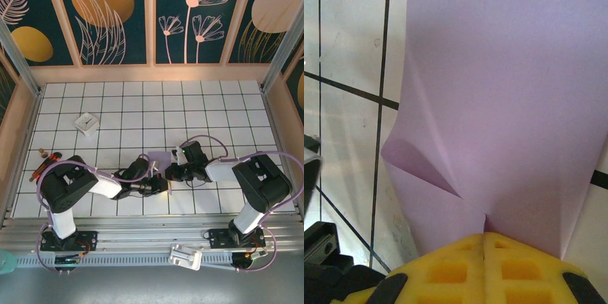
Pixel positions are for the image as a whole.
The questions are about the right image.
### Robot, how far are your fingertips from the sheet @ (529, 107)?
53 mm

